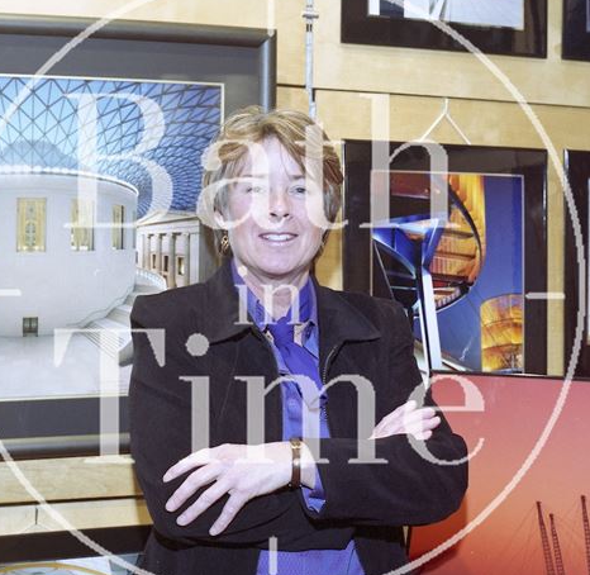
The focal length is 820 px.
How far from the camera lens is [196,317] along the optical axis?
1316 mm

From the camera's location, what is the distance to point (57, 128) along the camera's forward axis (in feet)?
4.91

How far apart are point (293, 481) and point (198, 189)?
64 centimetres

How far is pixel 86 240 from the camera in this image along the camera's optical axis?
1528 mm

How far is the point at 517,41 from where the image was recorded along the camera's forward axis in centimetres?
176

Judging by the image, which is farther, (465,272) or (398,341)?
(465,272)

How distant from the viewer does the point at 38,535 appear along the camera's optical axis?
151 centimetres

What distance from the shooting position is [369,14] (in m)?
1.68

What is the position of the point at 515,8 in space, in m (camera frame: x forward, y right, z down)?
(1.75, 0.46, -0.58)

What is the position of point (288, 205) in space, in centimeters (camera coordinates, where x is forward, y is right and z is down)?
(132, -1, -13)

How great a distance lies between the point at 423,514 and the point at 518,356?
2.06 feet

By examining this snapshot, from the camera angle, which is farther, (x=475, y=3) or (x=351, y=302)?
(x=475, y=3)

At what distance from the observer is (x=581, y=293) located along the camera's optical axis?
70.2 inches

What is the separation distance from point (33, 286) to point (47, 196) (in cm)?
17

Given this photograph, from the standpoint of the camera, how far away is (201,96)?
5.15 ft

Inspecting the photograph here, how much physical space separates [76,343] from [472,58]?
1.00 meters

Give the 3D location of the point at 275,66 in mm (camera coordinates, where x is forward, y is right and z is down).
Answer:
(1582, -38, -422)

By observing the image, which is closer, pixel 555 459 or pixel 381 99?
pixel 555 459

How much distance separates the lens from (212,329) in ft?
4.24

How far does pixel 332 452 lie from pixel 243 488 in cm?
14

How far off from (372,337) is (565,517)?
1.41ft
